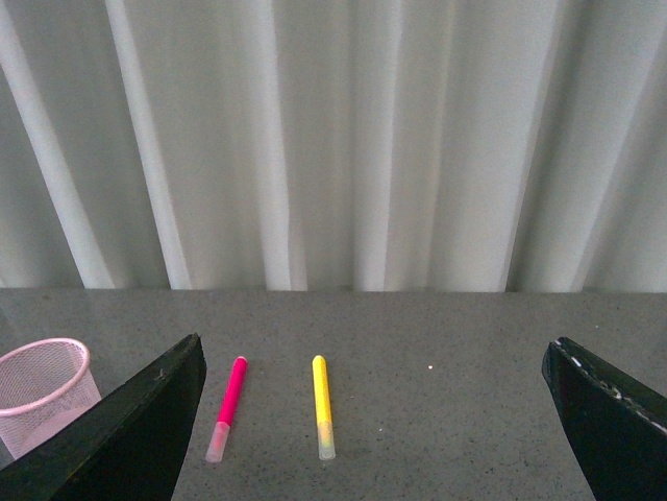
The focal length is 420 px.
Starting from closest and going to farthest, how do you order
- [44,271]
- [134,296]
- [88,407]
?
[88,407]
[134,296]
[44,271]

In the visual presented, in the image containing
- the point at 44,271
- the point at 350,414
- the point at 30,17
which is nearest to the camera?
the point at 350,414

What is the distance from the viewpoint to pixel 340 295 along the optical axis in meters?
0.65

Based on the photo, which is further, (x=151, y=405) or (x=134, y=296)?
(x=134, y=296)

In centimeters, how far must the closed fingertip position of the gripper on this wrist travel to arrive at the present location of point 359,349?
44.6

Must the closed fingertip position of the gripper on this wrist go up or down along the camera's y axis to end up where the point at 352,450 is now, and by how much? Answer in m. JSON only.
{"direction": "down", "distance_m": 0.168}

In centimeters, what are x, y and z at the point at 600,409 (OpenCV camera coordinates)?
(5.2, 3.0, 8.0)

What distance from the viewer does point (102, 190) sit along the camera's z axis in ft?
1.97

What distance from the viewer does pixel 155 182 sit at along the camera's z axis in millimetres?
561

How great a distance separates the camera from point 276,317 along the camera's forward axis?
59.7 cm

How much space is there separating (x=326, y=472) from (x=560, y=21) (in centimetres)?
53.0

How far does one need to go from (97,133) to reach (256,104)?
0.23 m

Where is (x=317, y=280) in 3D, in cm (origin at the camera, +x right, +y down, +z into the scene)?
(-2.7, 4.0, 68.4)

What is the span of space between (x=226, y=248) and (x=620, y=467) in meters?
0.64

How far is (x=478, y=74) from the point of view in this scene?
0.52 meters

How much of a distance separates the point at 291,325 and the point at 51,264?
1.450ft

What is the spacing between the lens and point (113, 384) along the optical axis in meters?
0.48

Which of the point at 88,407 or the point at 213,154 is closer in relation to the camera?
the point at 88,407

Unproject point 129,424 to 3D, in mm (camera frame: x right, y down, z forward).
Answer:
(-35, 29, 70)

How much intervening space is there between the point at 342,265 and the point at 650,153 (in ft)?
1.52

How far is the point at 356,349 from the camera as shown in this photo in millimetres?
534

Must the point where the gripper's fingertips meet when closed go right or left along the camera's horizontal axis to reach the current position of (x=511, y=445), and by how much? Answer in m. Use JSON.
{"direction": "right", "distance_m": 0.167}

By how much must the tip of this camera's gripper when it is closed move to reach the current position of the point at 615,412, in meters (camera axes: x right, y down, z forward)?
(0.045, 0.007, -0.024)

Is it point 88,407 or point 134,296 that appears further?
point 134,296

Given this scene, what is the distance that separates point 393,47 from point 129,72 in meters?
0.31

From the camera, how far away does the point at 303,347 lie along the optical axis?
1.773ft

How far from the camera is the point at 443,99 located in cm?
54.7
